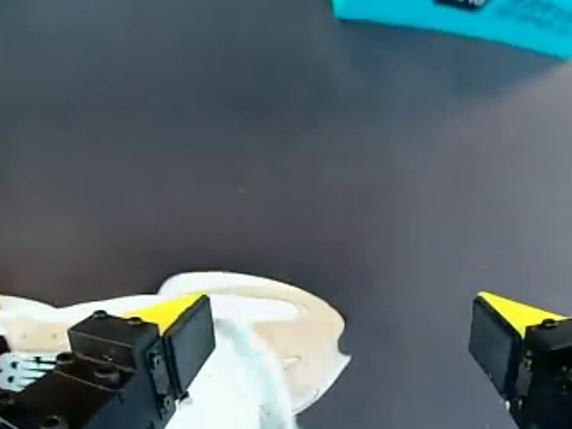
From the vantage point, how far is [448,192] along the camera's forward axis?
0.293 metres

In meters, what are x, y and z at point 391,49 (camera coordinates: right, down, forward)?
(0.094, -0.150, 0.294)

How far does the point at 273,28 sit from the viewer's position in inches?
10.80

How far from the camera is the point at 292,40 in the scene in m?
0.277

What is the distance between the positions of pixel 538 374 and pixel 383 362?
0.223m

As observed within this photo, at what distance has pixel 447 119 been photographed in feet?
0.981

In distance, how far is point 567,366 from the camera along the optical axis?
5.9 centimetres

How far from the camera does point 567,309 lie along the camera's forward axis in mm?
313

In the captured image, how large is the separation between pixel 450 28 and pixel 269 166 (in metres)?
0.229

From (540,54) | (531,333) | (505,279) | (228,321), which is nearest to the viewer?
(531,333)

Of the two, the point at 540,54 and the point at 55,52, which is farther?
the point at 540,54

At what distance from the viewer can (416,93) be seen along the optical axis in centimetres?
29.5

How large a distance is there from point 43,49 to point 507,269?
467 mm

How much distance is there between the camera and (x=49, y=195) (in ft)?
0.768

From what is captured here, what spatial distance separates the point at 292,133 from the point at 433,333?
0.667 feet

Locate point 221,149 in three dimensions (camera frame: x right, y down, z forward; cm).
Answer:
(-4.8, -4.7, 26.1)

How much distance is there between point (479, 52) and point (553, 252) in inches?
9.27

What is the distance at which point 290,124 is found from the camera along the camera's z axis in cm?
27.2

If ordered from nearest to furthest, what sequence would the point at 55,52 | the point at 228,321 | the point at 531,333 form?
the point at 531,333
the point at 228,321
the point at 55,52

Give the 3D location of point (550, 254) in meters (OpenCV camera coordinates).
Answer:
(0.278, 0.052, 0.313)

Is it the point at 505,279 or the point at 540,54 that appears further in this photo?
the point at 540,54

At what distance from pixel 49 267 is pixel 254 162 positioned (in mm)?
180

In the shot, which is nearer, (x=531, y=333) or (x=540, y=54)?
(x=531, y=333)
